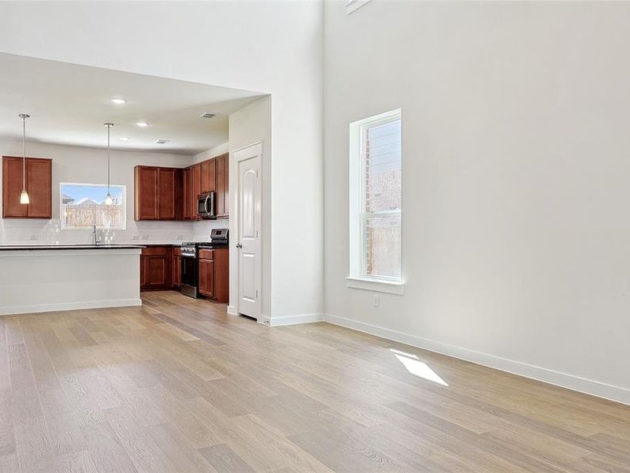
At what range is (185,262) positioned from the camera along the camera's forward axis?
901 cm

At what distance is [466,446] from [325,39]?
497cm

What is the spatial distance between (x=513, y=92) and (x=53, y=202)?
8.09 m

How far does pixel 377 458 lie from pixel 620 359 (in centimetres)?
186

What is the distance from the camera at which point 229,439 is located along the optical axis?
2635 mm

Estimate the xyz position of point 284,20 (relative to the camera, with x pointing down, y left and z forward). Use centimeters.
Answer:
(-243, 34, 592)

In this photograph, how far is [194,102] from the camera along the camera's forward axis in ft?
20.2

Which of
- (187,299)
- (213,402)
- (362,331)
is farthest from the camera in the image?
(187,299)

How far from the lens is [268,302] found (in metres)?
5.93

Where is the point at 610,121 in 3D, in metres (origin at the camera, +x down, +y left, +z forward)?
(-0.72, -1.86, 3.38)

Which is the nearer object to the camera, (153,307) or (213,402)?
(213,402)

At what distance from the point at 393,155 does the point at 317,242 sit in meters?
1.47

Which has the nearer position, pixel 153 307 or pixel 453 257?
pixel 453 257

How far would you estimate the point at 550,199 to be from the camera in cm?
371

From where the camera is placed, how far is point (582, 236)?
3522 mm

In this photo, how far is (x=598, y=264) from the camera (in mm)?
3434

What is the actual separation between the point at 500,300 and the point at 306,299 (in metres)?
2.56

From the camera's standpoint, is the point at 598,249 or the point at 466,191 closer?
the point at 598,249

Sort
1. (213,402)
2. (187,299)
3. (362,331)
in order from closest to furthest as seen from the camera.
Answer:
(213,402)
(362,331)
(187,299)

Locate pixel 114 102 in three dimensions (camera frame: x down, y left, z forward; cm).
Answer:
(-158, 236, 613)

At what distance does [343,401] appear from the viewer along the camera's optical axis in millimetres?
3270

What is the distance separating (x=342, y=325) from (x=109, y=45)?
370 centimetres

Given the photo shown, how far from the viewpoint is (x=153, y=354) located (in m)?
4.50
